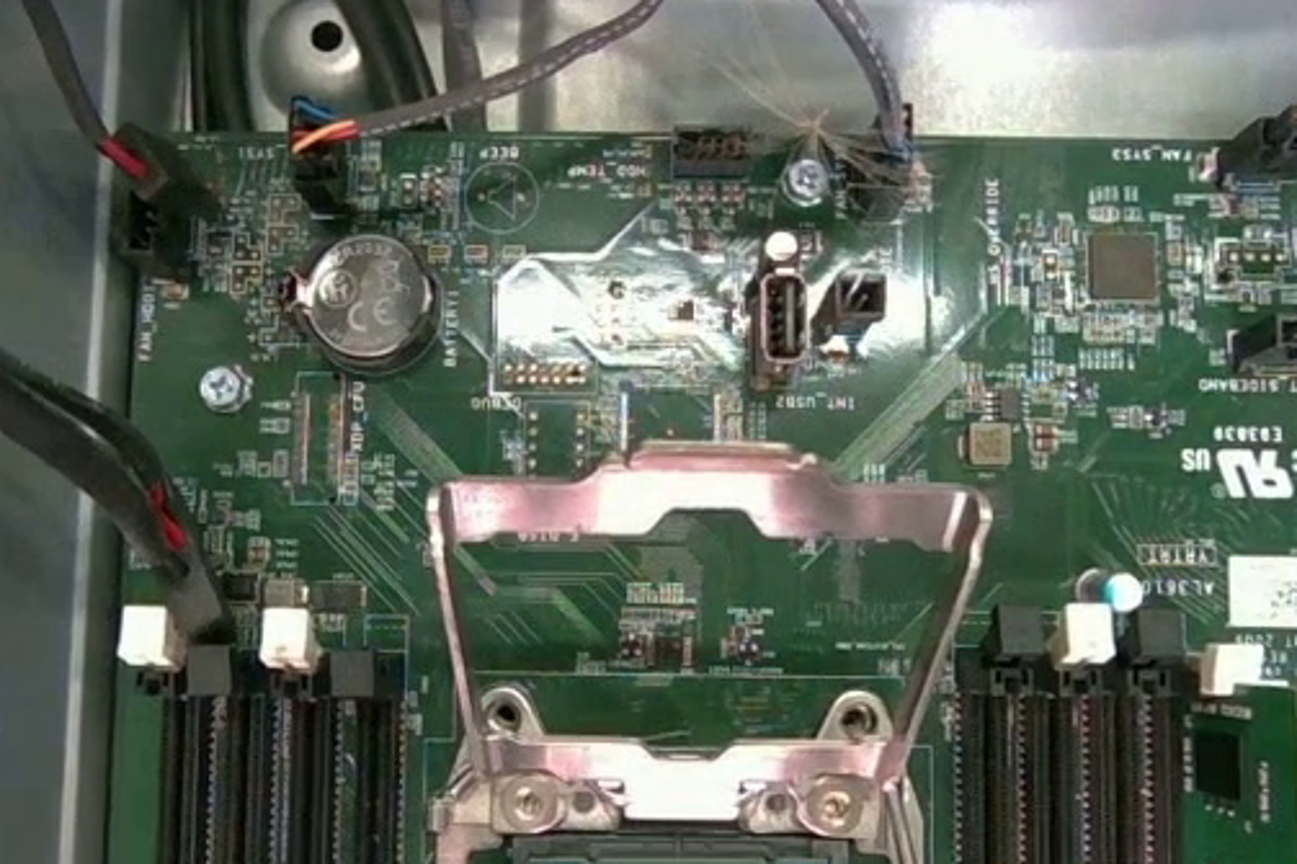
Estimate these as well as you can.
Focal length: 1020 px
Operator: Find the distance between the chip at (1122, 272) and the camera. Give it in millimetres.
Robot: 167 millimetres
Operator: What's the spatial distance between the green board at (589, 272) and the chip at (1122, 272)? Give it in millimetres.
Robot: 88 millimetres
